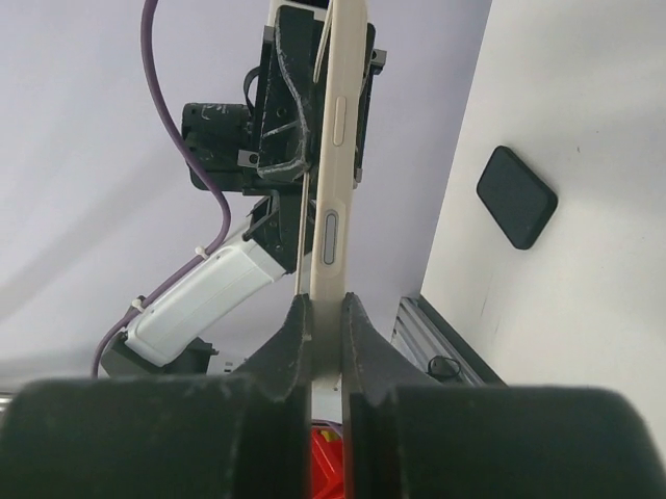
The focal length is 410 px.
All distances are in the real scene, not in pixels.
> Please give distance of the spot at pixel column 363, row 246 from the spot at pixel column 24, row 208. Answer in a sentence.
The segment joining the spot at pixel column 363, row 246 and the spot at pixel column 24, row 208 has a length of 59.8 cm.
> Any idea how far the spot at pixel column 335, row 236 is from the spot at pixel column 144, row 112? Reply in plain English.
Straight-line distance, the spot at pixel column 335, row 236 to the spot at pixel column 144, row 112: 65.9 cm.
> The spot at pixel column 144, row 112 is less than 90 cm from camera, true? (Y/N)
Y
> Depth of the spot at pixel column 363, row 246 from the viewer? Answer in a sentence.
Seen from the camera, the spot at pixel column 363, row 246 lies at a depth of 79.7 cm.
> how about the spot at pixel column 436, row 117, is it farther than 40 cm from the camera
(Y/N)
Y
> Could you estimate how far the spot at pixel column 598, row 229 is from the camera? Answer in a sentence.
In camera coordinates, the spot at pixel column 598, row 229 has a depth of 36.9 cm.
